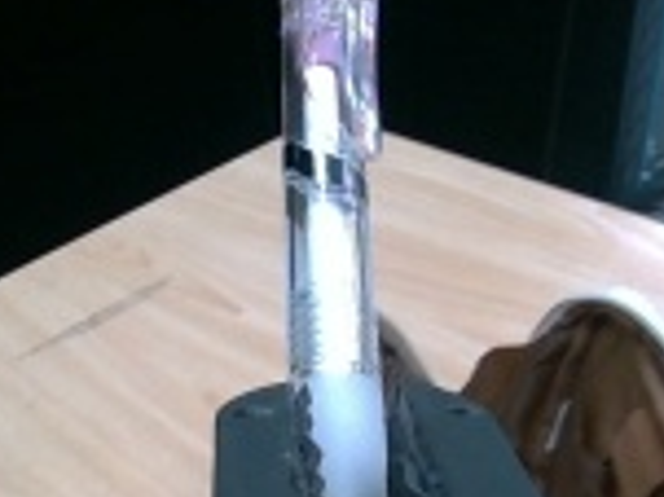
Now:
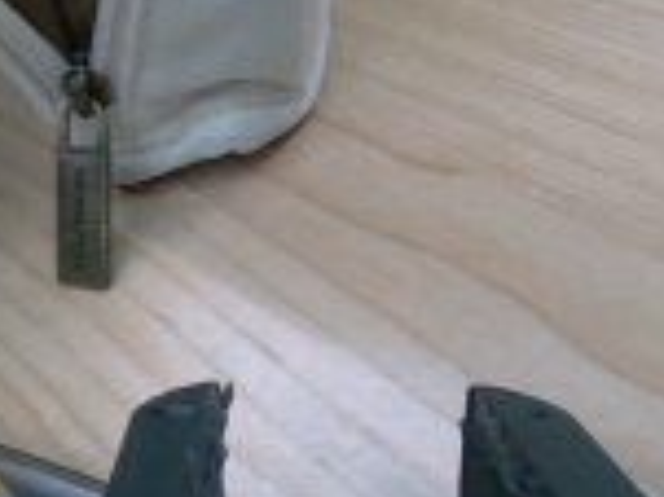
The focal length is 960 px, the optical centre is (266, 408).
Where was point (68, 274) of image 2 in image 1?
out of view
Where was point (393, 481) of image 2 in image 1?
out of view
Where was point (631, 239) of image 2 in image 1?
out of view
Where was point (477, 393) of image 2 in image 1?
on the gripper
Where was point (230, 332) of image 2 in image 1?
out of view
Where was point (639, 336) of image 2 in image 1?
out of view
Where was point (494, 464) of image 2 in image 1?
on the gripper
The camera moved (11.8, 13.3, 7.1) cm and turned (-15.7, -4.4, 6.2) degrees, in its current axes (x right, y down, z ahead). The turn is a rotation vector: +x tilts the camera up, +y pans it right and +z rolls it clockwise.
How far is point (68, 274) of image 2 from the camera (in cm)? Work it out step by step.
In image 1: out of view, so can't triangulate
Depth: about 15.6 cm
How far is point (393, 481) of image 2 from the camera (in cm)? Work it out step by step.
In image 1: out of view, so can't triangulate
Depth: about 12.4 cm
